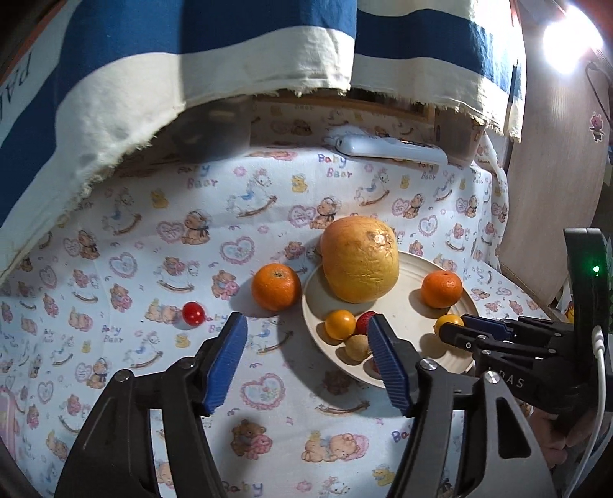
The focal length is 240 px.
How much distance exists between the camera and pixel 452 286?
0.216 m

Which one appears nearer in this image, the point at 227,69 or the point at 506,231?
the point at 227,69

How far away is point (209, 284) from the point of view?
0.792 ft

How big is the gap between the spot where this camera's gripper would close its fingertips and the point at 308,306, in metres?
0.089

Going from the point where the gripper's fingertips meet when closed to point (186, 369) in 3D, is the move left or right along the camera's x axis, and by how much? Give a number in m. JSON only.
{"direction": "left", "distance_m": 0.041}

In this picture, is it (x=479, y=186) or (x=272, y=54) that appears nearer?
(x=272, y=54)

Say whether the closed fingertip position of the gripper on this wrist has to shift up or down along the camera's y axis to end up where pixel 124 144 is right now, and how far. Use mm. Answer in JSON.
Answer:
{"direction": "up", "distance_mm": 86}

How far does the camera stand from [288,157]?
0.204 metres

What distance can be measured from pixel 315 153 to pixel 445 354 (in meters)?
0.237

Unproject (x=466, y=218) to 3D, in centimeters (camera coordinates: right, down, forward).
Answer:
(25.8, -6.0, 31.0)

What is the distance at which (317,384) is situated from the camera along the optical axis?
174 millimetres

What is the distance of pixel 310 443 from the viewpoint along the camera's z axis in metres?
0.131

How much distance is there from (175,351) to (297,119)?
31.7cm

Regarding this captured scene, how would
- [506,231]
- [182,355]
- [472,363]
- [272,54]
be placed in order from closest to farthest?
[272,54]
[472,363]
[182,355]
[506,231]

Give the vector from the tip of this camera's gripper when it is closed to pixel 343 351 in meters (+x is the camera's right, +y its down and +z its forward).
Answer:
(0.034, 0.049, 0.061)

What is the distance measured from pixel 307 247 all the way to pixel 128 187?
0.197 meters

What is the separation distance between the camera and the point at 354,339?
0.604 feet

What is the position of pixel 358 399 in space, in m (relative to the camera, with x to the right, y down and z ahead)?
(0.043, 0.116, 0.161)

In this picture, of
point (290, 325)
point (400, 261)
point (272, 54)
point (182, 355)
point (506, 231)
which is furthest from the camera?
point (506, 231)

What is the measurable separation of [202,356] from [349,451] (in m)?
0.134

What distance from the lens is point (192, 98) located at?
123 millimetres

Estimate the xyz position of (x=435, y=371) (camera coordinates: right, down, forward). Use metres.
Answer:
(0.045, 0.040, 0.065)

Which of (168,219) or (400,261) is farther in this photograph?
(400,261)

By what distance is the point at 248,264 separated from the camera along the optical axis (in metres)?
0.247

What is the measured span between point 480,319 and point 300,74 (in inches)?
9.74

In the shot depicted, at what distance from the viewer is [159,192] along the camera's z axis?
0.571ft

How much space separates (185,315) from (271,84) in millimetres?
213
